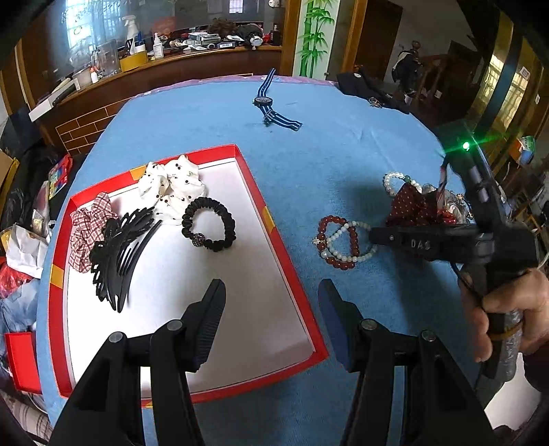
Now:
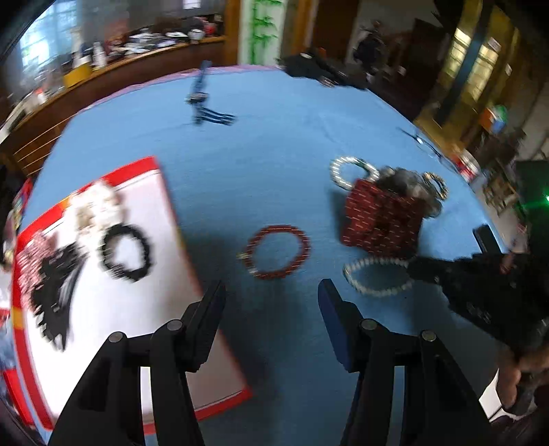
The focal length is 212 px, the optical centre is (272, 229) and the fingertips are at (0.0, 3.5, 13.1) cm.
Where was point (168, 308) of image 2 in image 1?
[249, 280]
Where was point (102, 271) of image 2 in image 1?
[178, 238]
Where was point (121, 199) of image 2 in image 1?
[201, 178]
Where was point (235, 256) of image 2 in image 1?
[310, 240]
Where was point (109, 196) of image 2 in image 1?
[193, 172]
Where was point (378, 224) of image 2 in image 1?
[420, 228]
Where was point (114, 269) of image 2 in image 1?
[192, 238]
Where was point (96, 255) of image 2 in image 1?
[173, 223]
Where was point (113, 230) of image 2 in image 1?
[199, 201]
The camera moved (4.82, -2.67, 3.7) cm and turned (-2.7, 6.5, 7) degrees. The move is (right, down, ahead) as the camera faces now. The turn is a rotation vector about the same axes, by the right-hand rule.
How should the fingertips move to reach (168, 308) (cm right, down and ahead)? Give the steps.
In image 1: (249, 280)
Lens distortion: too large to triangulate
Estimated depth: about 15.4 cm
Right of the camera: about -8.7 cm
Down from the camera: about 6.7 cm
From the fingertips = (right, down, depth) - fingertips = (-8.7, 6.7, 15.4) - (0.0, 3.5, 13.1) = (-8.7, 3.2, 2.3) cm
Between the fingers? no
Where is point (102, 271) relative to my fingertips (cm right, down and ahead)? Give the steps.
In image 1: (178, 238)
Lens distortion: too large to triangulate
Estimated depth: about 15.7 cm
Right of the camera: about -17.0 cm
Down from the camera: about 4.1 cm
From the fingertips = (right, down, depth) - fingertips = (-17.0, 4.1, 15.7) - (0.0, 3.5, 13.1) = (-17.0, 0.6, 2.6) cm
Between the fingers? no
